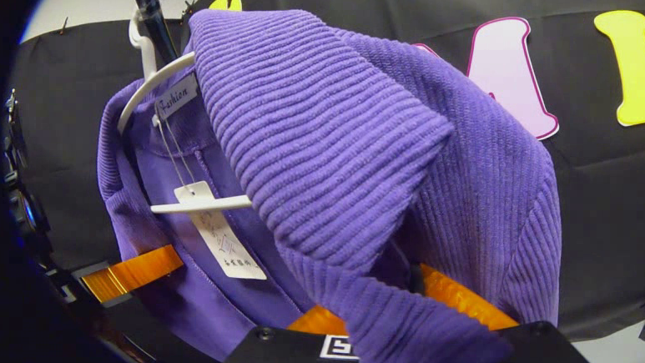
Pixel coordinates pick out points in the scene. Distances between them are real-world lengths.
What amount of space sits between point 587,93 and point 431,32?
36.9cm

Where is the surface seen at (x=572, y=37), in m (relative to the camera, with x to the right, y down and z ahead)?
(0.469, -0.313, 0.269)

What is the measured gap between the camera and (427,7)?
432 mm

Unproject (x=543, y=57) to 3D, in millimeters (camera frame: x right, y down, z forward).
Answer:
(411, -263, 326)

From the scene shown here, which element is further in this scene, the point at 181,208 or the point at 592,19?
the point at 592,19

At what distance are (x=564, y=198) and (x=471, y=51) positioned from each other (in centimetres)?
41.6

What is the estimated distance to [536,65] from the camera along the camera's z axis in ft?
1.11

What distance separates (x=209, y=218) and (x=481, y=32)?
56.9 centimetres

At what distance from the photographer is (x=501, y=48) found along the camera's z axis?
1.211ft

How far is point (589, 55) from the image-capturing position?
0.853 feet

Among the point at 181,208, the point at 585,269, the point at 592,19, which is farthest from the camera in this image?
the point at 585,269

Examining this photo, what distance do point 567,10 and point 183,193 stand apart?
2.290 feet

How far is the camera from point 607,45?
0.725 ft

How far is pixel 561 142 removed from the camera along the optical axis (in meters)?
0.36

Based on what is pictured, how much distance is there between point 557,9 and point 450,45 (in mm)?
271

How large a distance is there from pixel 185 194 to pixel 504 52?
564 millimetres

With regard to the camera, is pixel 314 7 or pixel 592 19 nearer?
pixel 592 19

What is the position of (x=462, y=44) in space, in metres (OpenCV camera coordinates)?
(0.270, -0.314, 0.417)

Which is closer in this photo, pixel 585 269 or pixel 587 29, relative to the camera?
pixel 587 29

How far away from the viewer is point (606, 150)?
0.30 metres

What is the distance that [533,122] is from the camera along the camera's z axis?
1.260 ft

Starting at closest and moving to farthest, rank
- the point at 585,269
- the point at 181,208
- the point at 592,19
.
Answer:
the point at 181,208, the point at 592,19, the point at 585,269

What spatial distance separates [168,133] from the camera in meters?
0.16
